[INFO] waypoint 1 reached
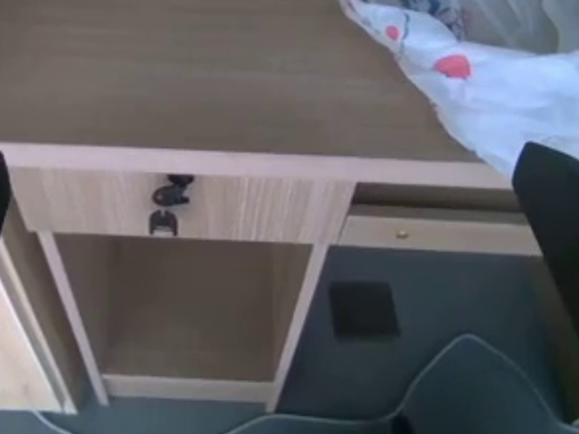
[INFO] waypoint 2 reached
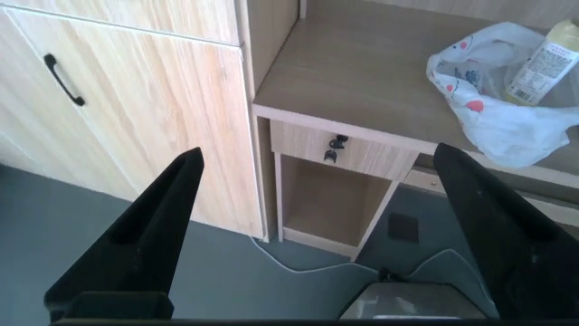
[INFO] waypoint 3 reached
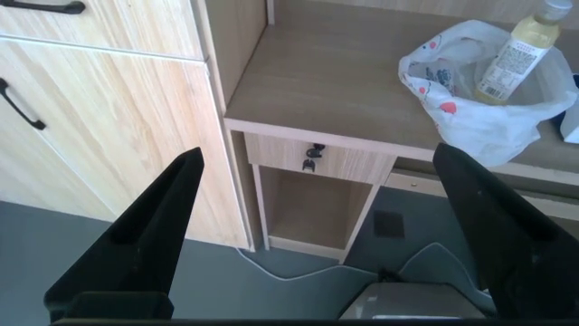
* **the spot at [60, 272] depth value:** 1.07 meters
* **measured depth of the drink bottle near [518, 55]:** 0.48 meters
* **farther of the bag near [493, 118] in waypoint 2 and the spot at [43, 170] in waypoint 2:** The spot at [43, 170] in waypoint 2
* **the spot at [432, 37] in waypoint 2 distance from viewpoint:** 0.69 meters
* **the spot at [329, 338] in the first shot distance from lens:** 1.16 meters
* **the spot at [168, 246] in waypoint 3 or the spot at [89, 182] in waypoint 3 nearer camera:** The spot at [168, 246] in waypoint 3
